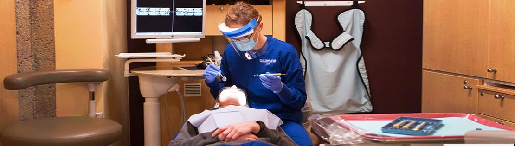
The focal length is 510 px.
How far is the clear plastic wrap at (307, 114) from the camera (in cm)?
273.2
